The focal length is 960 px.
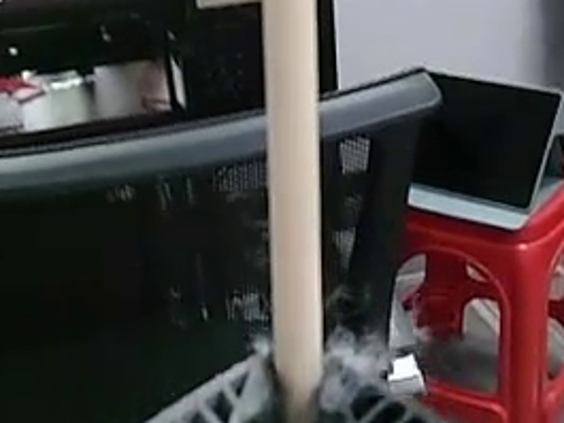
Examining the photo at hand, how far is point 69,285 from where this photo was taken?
53.3cm

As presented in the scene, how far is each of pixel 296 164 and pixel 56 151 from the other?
366 millimetres

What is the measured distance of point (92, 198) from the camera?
1.567 feet

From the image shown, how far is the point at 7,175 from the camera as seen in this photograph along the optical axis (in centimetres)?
46.0

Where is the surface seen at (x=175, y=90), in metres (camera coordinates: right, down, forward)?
(-0.127, -0.145, 1.158)

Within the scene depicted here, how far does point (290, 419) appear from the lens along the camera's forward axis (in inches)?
4.89

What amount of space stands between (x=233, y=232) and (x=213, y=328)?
90 mm

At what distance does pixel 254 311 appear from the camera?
23.58 inches

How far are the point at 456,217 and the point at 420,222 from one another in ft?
0.215

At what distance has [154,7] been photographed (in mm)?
1072

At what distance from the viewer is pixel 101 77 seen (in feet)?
4.164

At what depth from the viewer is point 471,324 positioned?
1643mm

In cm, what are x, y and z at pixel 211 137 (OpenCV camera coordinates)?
(-3.5, -3.7, 47.6)

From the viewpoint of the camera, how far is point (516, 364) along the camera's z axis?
4.346 feet

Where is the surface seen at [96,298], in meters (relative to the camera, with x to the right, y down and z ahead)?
(-0.103, 0.049, 0.548)

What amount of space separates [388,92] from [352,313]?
190 mm

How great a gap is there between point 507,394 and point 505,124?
0.383 m

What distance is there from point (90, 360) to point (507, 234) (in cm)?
81.9
